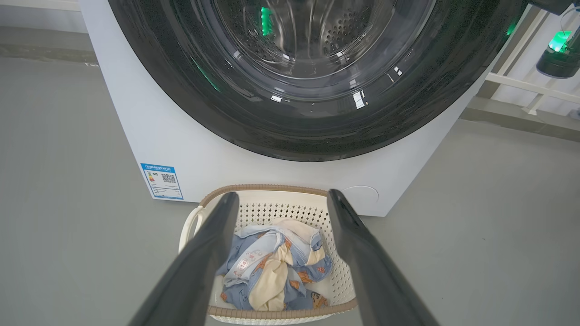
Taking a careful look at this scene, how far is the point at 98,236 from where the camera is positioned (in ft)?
1.46

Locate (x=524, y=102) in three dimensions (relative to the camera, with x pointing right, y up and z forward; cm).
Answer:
(132.3, 31.6, 119.1)

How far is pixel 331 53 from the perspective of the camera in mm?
346

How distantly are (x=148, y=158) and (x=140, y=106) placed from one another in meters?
0.12

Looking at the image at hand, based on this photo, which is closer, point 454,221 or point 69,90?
point 454,221

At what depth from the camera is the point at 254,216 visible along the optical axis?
1.545 ft

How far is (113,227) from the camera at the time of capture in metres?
0.47

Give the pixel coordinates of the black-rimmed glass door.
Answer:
(317, 136)

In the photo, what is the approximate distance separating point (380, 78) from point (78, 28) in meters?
1.31

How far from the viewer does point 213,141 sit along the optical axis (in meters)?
0.40

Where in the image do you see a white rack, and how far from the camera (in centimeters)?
[521,81], 110.3 centimeters

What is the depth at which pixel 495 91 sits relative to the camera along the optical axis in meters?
1.26

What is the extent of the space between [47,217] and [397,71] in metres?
0.73

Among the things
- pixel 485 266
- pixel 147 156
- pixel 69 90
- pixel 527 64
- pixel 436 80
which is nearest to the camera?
pixel 436 80

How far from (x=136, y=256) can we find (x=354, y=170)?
1.530ft

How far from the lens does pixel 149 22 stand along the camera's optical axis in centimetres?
25.5

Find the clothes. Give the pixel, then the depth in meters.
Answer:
[272,267], 0.386 meters

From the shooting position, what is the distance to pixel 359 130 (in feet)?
1.14

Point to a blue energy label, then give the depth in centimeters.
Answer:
(162, 181), 46.9 centimeters

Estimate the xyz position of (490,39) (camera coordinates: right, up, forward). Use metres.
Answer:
(0.241, 0.142, 0.254)

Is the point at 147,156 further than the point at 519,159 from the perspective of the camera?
No
